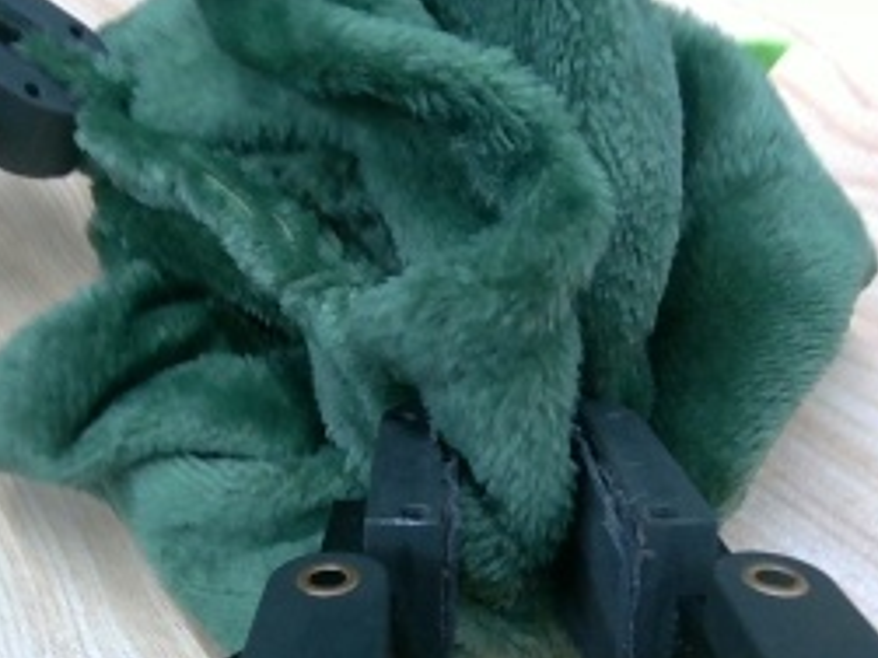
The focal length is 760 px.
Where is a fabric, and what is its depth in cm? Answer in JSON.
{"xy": [473, 201], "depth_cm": 8.7}
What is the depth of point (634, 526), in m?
0.072
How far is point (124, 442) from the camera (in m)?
0.125
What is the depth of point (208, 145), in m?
0.122
